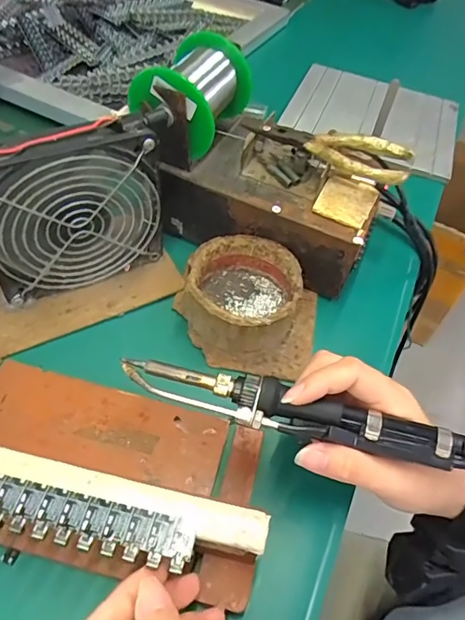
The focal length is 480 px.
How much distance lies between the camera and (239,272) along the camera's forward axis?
399 millimetres

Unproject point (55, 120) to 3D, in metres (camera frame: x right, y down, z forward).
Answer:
(-0.189, -0.203, 0.510)

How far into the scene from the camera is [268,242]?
1.213ft

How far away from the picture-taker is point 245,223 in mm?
372

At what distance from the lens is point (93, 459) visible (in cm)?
29.6

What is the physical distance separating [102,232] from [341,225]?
17.2 cm

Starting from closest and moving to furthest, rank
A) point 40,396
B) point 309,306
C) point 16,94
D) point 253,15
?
point 40,396 → point 309,306 → point 16,94 → point 253,15

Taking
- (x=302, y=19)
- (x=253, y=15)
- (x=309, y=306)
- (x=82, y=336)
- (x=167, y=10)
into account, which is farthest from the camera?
(x=302, y=19)

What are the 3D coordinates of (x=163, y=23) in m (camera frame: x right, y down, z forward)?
(-0.088, -0.364, 0.595)

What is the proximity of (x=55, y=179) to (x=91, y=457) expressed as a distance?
0.168 meters

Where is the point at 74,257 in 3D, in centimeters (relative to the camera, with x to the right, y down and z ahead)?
(-11.3, -3.8, 34.7)

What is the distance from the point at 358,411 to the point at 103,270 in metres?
0.215

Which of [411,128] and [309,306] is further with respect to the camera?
[411,128]

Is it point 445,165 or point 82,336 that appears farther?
point 445,165

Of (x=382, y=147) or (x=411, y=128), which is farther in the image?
(x=411, y=128)

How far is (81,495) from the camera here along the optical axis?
0.820 feet

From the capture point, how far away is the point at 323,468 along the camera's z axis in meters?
0.260

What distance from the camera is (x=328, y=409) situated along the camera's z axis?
26.7cm

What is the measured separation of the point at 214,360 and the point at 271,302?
0.065m

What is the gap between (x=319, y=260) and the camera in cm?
36.7

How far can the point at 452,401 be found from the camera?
4.498 ft

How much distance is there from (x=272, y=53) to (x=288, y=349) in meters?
0.629

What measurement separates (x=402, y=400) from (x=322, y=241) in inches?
5.16
